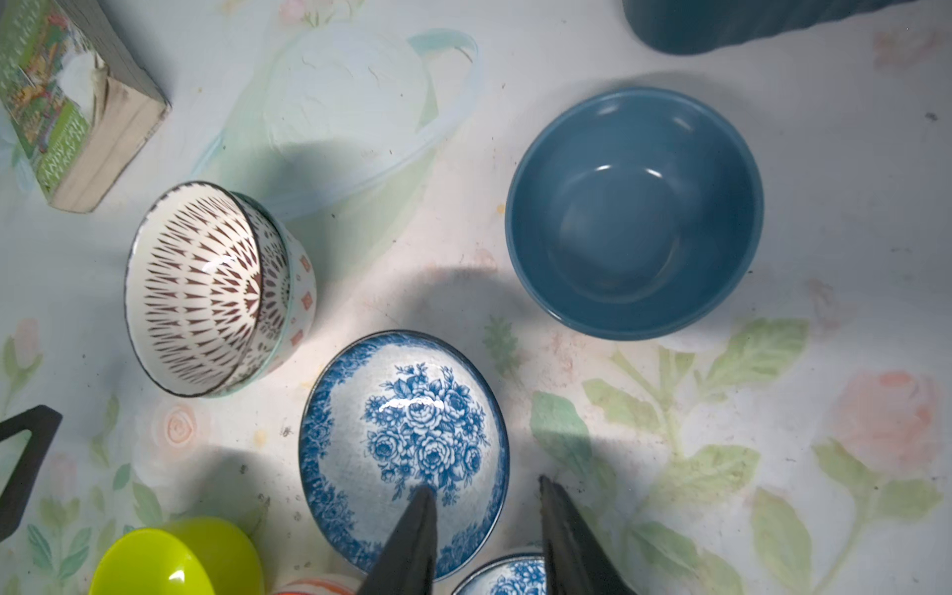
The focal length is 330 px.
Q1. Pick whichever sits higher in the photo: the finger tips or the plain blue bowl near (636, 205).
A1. In the photo, the plain blue bowl near (636, 205) appears higher than the finger tips.

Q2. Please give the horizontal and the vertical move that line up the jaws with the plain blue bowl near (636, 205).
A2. The planar move that aligns the end effector with the plain blue bowl near (636, 205) is 9.4 cm to the right and 4.8 cm up.

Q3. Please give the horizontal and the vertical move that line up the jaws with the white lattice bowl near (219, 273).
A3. The planar move that aligns the end effector with the white lattice bowl near (219, 273) is 18.2 cm to the left and 0.2 cm up.

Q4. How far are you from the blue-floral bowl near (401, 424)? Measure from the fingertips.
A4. The distance separating the blue-floral bowl near (401, 424) from the fingertips is 12.4 cm.

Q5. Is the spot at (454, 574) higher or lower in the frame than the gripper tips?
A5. In the frame, the spot at (454, 574) appears lower than the gripper tips.

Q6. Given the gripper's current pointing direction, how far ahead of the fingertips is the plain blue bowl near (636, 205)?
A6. In the gripper's forward direction, the gap from the tips to the plain blue bowl near (636, 205) measures 14.3 cm.

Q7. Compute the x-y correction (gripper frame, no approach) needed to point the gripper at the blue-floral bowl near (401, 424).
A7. Aligning the claw with the blue-floral bowl near (401, 424) in the end effector's frame takes 4.8 cm to the left and 6.7 cm down.

